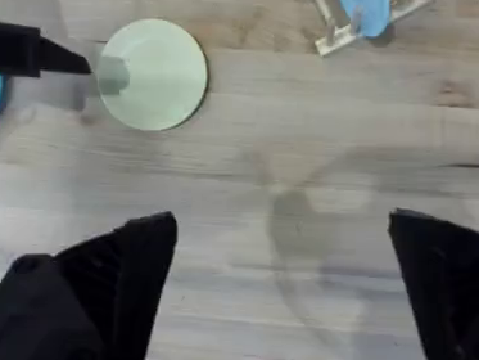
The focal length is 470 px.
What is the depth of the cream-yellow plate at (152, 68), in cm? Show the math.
True size ~ 11.5 cm
Edges: (152, 19), (152, 130)
Apparent size = 130 - 19 = 111 px
Distance = focal length * true size / apparent size = 470 * 11.5 / 111 = 48.7 cm
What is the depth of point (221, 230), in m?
0.492
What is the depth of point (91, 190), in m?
0.498
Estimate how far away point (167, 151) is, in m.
0.493
